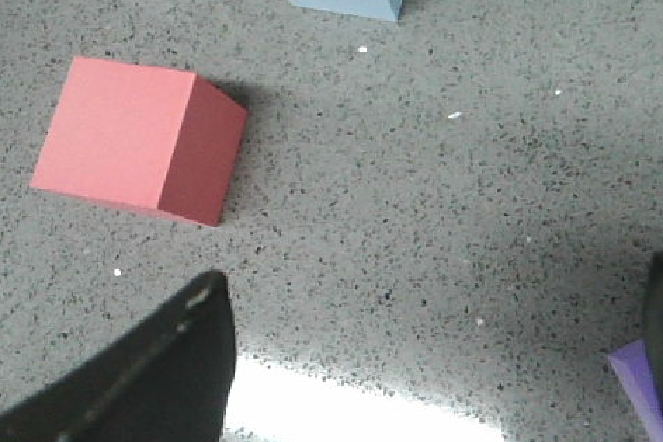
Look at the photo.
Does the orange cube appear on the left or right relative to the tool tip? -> left
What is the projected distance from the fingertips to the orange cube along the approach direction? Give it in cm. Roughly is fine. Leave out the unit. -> 18
